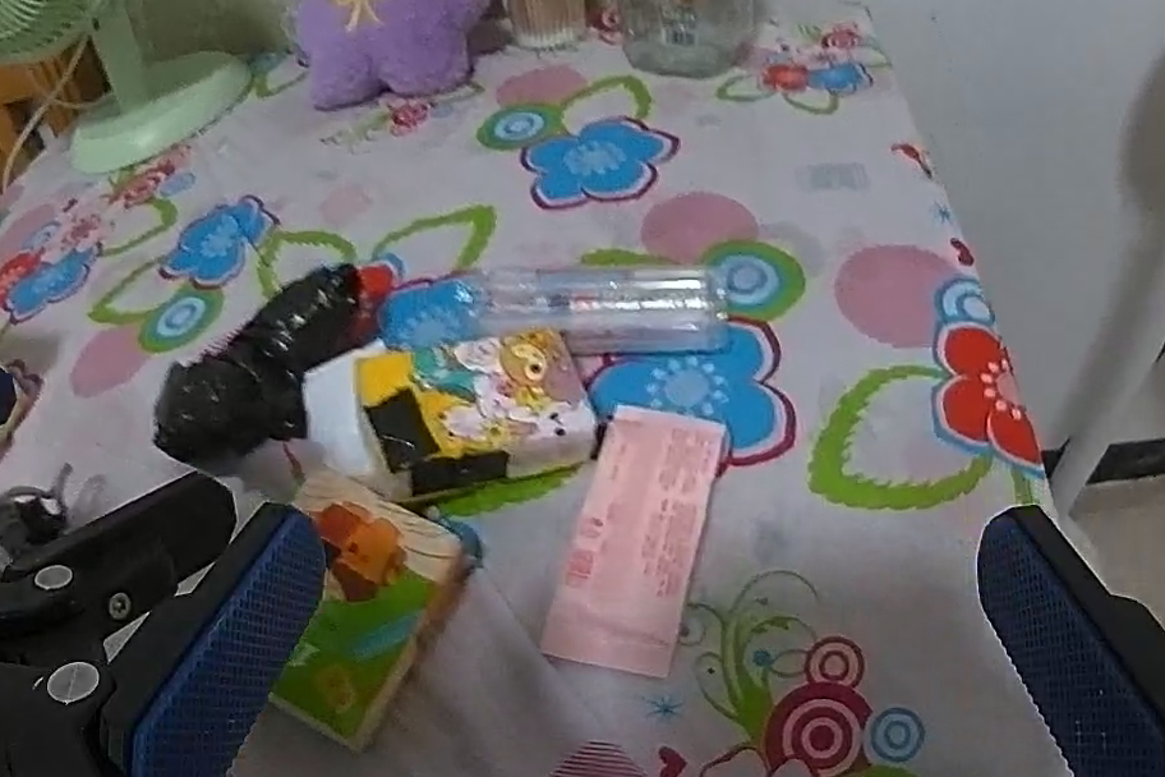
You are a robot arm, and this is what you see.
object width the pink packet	4.0 centimetres.
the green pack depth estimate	19.6 centimetres.
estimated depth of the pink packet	23.1 centimetres.
